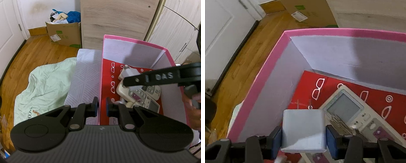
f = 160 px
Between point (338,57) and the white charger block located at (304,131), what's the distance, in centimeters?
11.9

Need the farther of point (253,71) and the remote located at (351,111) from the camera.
point (253,71)

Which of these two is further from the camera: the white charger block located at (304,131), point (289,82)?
point (289,82)

